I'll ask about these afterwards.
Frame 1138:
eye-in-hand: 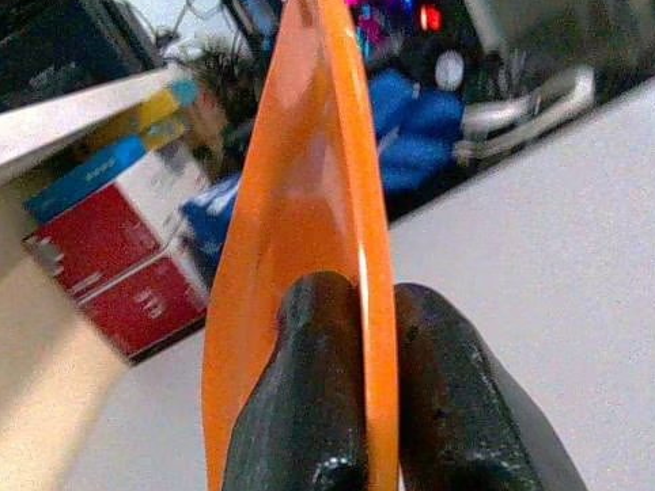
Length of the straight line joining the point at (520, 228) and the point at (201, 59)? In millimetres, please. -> 883 mm
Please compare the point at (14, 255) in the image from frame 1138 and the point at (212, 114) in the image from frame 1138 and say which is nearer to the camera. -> the point at (14, 255) in the image from frame 1138
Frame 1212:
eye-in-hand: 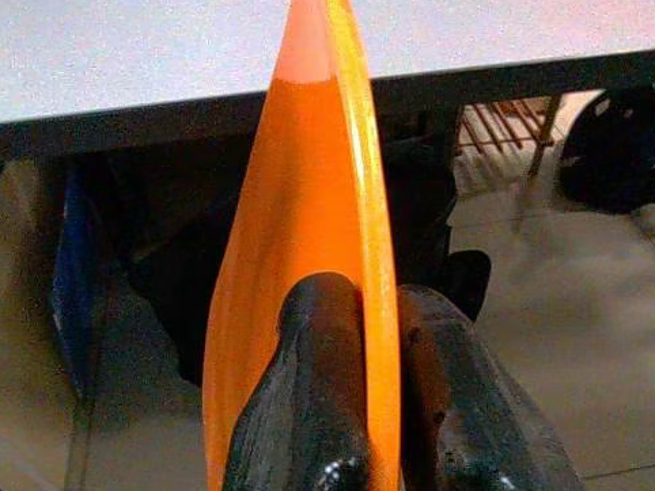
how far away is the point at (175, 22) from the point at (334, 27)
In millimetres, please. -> 185 mm
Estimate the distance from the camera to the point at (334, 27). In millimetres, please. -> 98 mm
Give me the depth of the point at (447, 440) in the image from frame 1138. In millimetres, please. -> 60 mm
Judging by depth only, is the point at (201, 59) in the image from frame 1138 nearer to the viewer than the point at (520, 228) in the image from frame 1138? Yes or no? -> no
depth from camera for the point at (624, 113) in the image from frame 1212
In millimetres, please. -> 1039 mm
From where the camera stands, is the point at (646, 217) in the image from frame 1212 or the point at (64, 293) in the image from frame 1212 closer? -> the point at (64, 293) in the image from frame 1212
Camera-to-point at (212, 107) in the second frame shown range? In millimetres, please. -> 210 mm
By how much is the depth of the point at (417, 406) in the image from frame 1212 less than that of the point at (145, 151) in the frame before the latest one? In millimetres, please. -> 731 mm
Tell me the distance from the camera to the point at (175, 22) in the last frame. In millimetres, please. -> 256 mm
